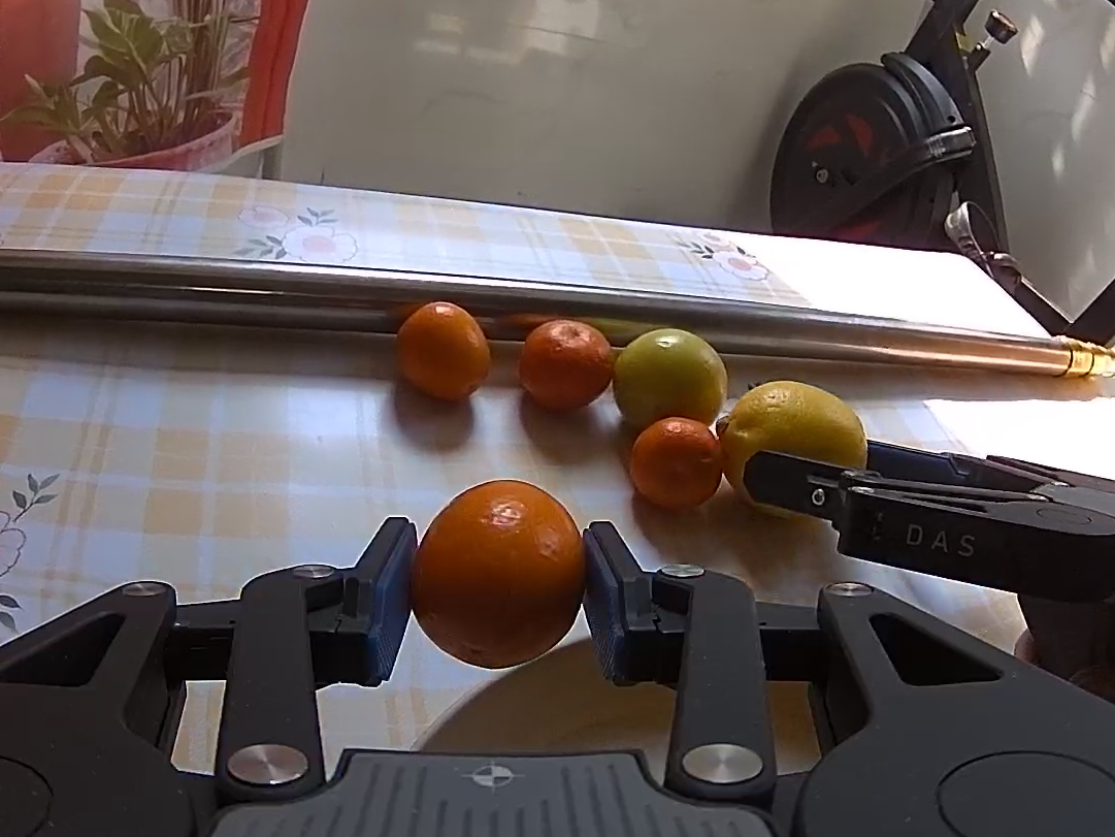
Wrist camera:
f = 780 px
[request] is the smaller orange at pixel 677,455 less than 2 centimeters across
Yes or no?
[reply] no
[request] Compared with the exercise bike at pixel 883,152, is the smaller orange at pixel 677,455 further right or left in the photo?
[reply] left
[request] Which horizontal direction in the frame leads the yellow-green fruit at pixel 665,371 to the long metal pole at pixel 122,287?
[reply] left
